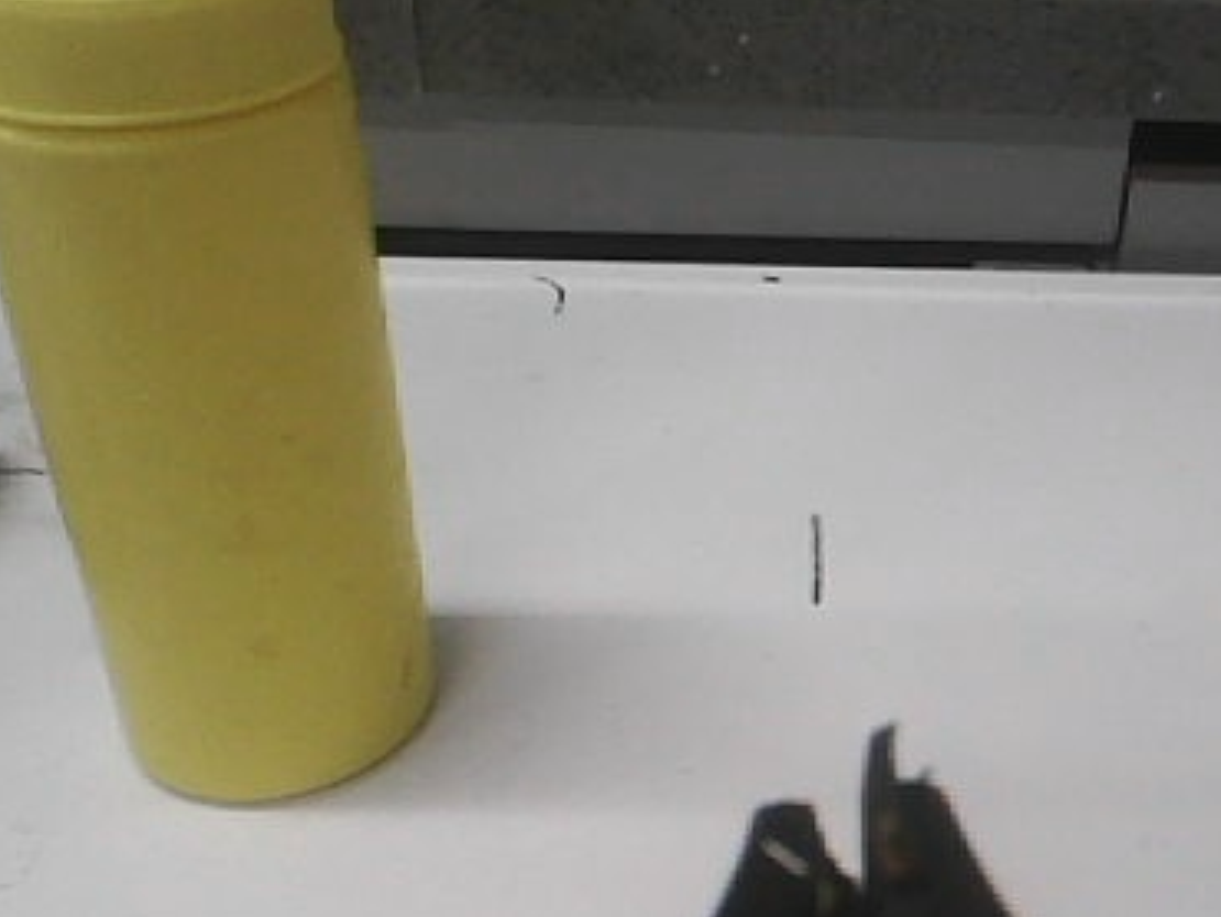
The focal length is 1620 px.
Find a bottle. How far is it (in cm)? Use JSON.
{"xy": [133, 21], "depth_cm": 24.2}
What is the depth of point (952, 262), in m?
0.55
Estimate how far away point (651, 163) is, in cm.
52.9
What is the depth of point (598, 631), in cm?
37.7
